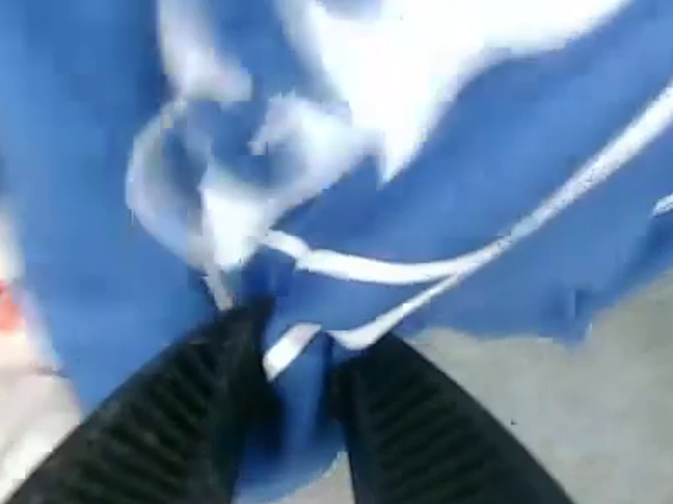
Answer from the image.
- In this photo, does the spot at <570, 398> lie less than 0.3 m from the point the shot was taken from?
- Yes
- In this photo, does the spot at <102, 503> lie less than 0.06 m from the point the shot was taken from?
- No
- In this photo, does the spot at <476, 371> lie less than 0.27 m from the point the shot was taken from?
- Yes
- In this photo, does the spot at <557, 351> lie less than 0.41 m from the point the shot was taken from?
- Yes
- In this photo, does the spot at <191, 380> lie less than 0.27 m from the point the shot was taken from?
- Yes
